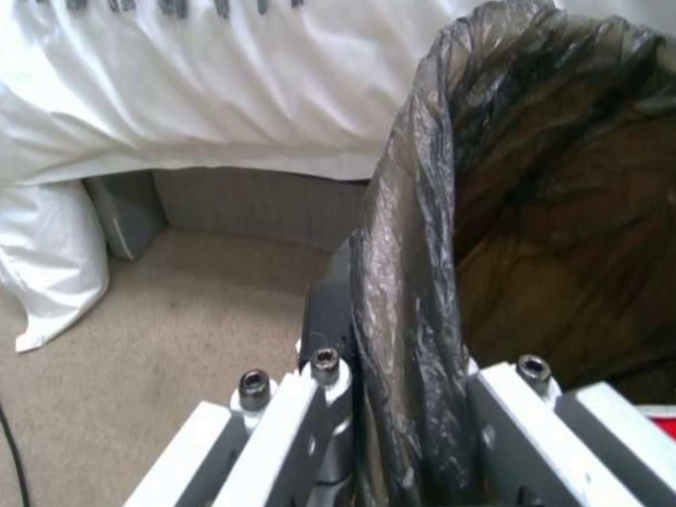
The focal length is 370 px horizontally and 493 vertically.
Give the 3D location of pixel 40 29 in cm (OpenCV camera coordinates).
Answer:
(-42.8, -24.2, 52.5)

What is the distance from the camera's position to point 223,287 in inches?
29.19

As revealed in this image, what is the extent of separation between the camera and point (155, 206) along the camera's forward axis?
2.680 feet

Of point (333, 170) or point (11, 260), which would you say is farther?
point (11, 260)

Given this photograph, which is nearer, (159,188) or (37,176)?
(37,176)

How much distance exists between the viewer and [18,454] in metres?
0.53

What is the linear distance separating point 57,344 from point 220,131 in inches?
17.55

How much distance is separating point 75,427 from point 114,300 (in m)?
0.21

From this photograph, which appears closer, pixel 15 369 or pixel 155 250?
pixel 15 369

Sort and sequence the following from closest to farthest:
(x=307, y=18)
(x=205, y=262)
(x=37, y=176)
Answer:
(x=307, y=18) → (x=37, y=176) → (x=205, y=262)

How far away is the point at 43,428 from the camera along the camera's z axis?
1.832 ft

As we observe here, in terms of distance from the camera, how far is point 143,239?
2.630ft

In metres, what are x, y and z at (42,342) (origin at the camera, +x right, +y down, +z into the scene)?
(-0.538, 0.121, 0.657)

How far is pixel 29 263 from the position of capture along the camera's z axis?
64.2cm

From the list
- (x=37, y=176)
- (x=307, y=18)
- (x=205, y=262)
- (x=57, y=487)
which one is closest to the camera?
(x=307, y=18)

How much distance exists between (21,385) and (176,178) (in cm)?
39.2

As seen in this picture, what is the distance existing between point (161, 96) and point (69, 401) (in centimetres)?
40.0

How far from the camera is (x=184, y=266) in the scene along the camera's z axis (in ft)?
2.56

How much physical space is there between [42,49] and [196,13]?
26.3 centimetres

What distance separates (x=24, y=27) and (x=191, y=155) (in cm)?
25.8

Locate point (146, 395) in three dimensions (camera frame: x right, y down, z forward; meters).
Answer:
(-0.312, 0.175, 0.592)

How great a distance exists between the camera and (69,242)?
655 mm

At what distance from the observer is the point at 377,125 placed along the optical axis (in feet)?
1.54
